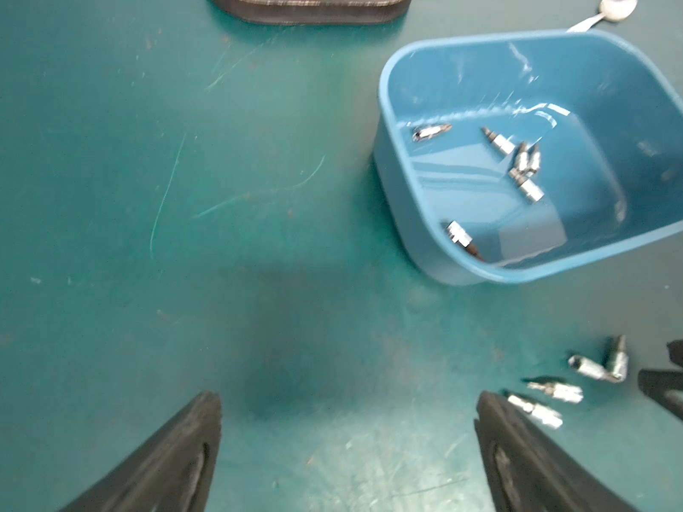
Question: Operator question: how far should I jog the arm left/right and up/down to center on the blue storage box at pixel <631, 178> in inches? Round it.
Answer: 10 to the right and 1 up

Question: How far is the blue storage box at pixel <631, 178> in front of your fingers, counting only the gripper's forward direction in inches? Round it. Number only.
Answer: 7

